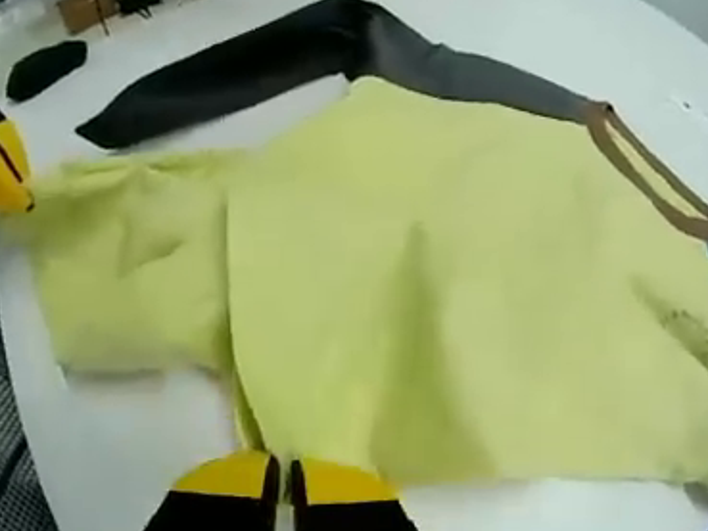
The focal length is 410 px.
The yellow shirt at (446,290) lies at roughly 15.6 centimetres from the camera.
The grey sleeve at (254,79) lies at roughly 23.9 centimetres from the camera.
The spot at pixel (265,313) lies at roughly 13.6 centimetres from the camera.
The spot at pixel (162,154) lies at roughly 21.5 centimetres from the camera.
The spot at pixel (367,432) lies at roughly 12.2 centimetres from the camera.
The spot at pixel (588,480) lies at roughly 12.0 centimetres from the camera.
